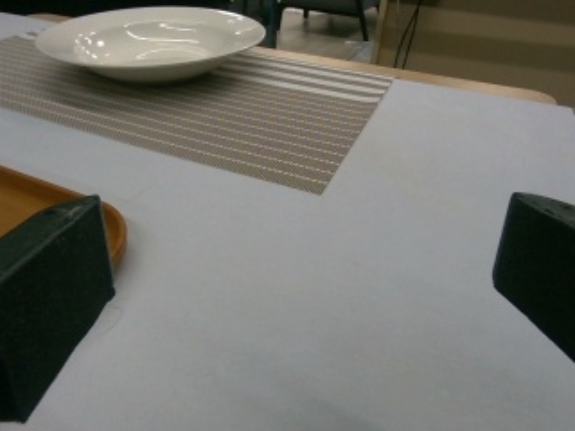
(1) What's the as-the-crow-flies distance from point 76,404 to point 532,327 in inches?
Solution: About 7.0 in apart.
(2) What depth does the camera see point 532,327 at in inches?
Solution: About 6.4 in from the camera.
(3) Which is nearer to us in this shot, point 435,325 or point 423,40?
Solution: Going with point 435,325.
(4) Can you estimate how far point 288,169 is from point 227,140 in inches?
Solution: Looks like 2.2 in.
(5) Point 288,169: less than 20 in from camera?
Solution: Yes
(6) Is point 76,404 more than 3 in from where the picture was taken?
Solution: Yes
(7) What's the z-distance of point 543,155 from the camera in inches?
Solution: Point 543,155 sits about 11.0 in away.
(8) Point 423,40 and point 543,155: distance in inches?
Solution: Roughly 50.9 in.
